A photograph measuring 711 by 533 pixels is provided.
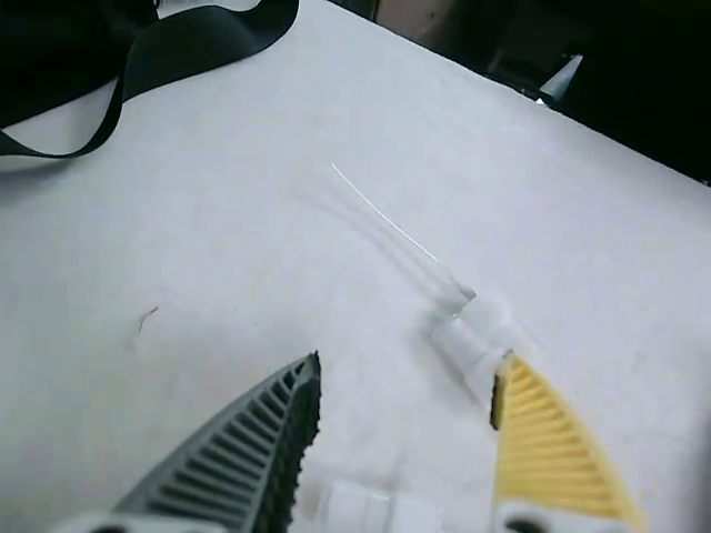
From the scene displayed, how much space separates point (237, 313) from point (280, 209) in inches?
2.87

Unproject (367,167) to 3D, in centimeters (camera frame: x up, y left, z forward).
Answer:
(6.5, -0.7, 31.9)

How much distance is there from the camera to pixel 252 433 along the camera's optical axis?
9.5cm

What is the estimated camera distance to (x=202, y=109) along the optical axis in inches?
12.58

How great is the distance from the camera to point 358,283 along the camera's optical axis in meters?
0.259

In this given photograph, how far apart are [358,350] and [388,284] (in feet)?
0.145

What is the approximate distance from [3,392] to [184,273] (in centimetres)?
8.4

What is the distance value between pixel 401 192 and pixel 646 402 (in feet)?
0.569

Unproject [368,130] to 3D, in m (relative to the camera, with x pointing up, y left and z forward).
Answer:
(0.095, -0.008, 0.344)

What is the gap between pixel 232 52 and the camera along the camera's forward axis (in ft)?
1.155

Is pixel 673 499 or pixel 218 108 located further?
pixel 218 108

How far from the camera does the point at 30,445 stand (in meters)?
0.180

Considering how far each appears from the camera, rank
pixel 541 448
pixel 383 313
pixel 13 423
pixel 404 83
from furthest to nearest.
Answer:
pixel 404 83 > pixel 383 313 > pixel 13 423 > pixel 541 448

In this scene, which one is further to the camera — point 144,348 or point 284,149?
point 284,149

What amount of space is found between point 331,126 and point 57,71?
163 millimetres

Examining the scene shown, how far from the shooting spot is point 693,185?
382 millimetres

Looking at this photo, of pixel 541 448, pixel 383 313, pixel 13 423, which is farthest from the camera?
pixel 383 313

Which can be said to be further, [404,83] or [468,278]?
[404,83]

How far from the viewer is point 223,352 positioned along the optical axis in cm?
21.9

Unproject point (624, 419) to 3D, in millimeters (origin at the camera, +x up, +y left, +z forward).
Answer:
(-72, -129, 242)

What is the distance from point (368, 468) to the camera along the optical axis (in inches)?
7.93

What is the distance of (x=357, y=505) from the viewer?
189 millimetres

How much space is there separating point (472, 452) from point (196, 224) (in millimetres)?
173
